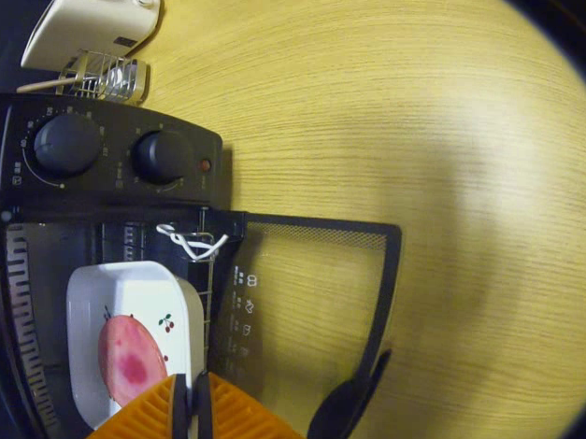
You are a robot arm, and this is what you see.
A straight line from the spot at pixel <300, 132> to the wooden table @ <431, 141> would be 97 mm long.
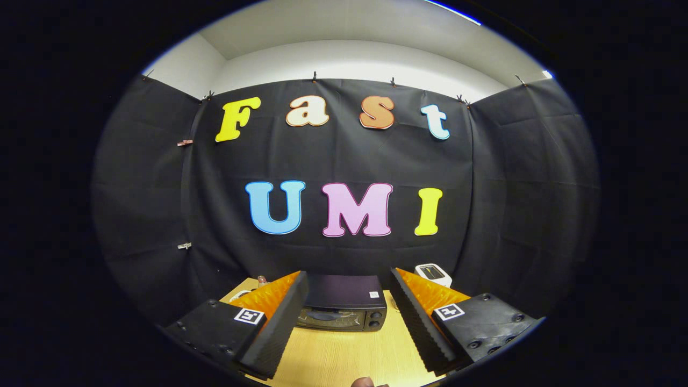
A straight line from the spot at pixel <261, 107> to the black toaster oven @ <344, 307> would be 1253 mm long.
